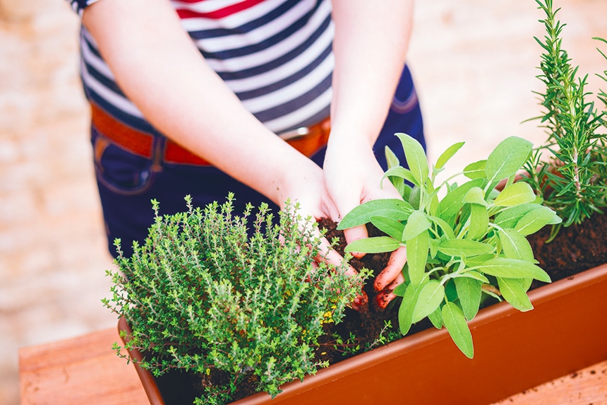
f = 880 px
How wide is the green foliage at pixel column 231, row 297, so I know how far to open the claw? Approx. 19.5 cm
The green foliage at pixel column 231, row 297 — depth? Approx. 68.2 cm
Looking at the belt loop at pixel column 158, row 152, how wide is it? Approx. 1.2 cm
